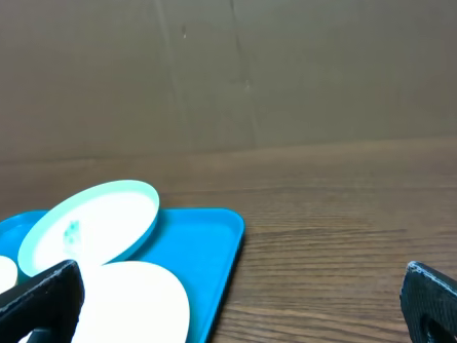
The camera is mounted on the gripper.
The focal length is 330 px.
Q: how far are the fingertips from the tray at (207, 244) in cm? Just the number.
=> 32.2
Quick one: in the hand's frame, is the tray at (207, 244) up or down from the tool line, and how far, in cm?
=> down: 19.5
